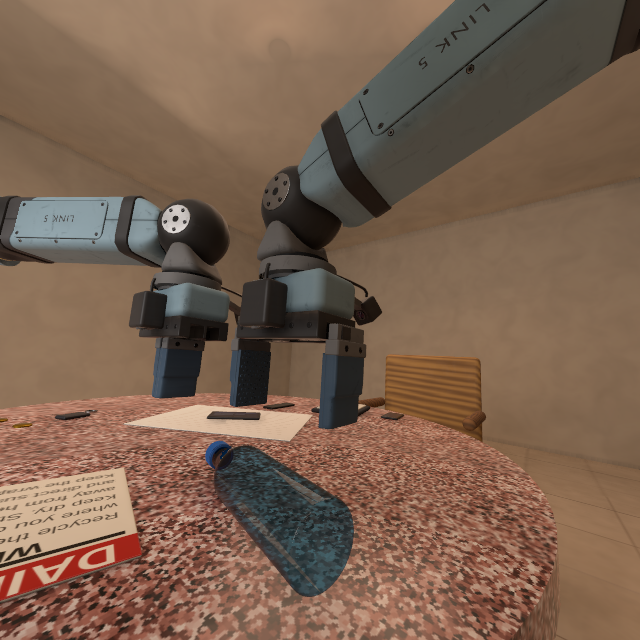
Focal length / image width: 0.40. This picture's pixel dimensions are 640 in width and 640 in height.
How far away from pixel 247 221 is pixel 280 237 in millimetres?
4957

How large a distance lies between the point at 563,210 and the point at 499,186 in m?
0.914

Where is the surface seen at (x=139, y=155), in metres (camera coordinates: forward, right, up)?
(3.296, -2.147, 1.957)

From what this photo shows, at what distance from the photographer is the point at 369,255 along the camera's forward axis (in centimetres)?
521.4

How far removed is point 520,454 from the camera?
3132mm

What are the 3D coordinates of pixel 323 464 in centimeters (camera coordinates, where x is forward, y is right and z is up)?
(47.3, 0.6, -24.6)

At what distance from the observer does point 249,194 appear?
395.6cm

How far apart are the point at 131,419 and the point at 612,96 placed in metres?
3.892

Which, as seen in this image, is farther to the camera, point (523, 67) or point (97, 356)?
point (97, 356)

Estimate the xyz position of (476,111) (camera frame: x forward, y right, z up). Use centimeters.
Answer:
(17.1, 9.6, 12.8)

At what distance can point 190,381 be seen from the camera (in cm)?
30.1

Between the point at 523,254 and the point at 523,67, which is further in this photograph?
the point at 523,254

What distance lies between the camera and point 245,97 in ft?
8.128

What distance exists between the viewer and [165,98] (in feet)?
8.312

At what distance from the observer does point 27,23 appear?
78.90 inches

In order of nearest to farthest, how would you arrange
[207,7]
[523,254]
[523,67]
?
[523,67], [207,7], [523,254]

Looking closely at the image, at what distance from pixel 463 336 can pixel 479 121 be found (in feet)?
14.276

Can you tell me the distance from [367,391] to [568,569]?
351.8 centimetres

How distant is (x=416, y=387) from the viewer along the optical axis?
5.996 feet

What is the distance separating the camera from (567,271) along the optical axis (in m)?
3.432

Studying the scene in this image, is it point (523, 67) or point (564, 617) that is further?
point (564, 617)

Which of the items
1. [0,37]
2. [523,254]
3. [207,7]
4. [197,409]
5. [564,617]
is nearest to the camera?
[197,409]

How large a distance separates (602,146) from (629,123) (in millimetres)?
272
